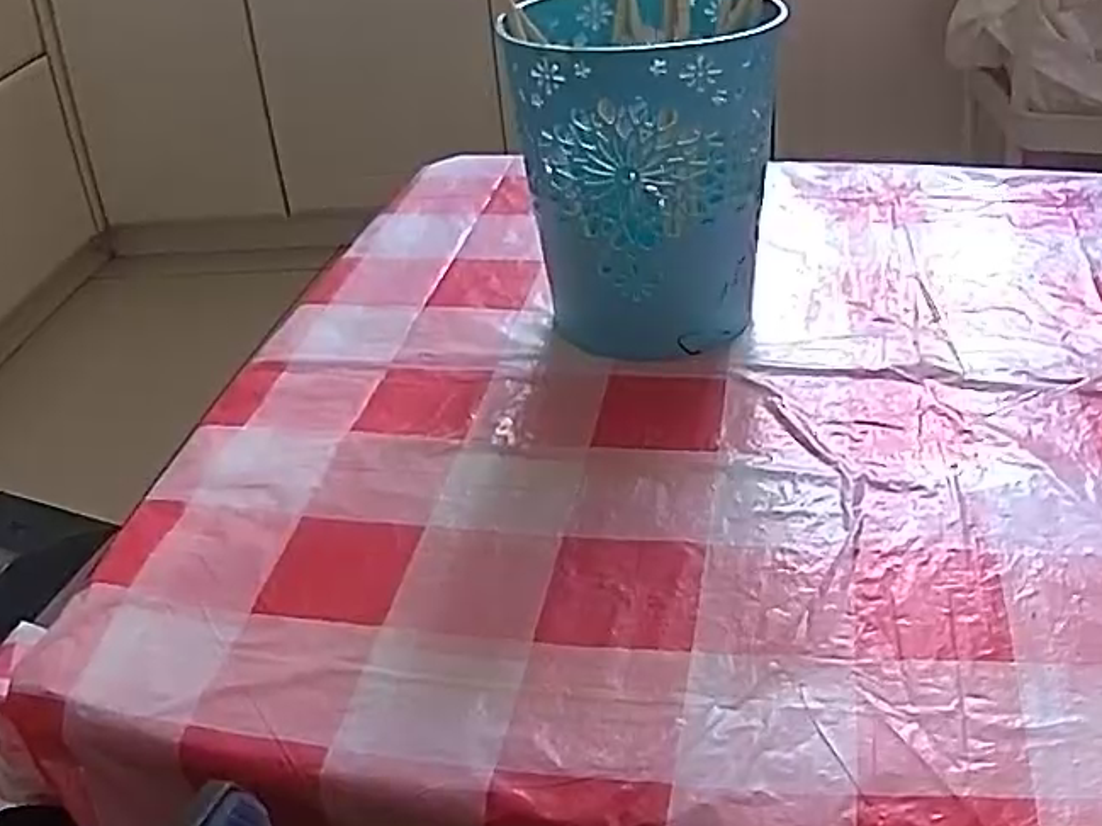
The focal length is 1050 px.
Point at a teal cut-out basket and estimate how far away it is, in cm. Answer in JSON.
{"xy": [647, 148], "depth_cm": 41.8}
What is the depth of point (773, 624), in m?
0.362
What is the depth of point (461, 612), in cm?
36.7
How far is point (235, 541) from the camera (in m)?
0.395
